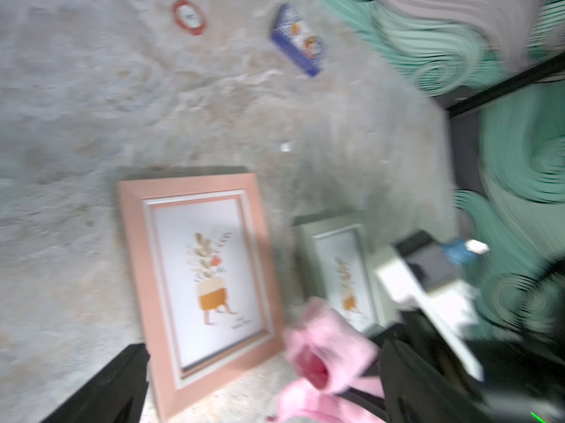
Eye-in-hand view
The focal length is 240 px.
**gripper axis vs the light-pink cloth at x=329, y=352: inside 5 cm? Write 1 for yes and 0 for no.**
0

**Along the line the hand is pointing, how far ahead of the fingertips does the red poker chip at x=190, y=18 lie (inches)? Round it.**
~12 in

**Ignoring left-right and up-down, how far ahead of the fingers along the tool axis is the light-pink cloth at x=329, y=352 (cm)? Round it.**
~6 cm

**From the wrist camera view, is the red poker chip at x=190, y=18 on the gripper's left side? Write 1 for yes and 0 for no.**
1

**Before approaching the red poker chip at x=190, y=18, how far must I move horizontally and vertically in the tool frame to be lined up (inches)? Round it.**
4 in left, then 6 in up

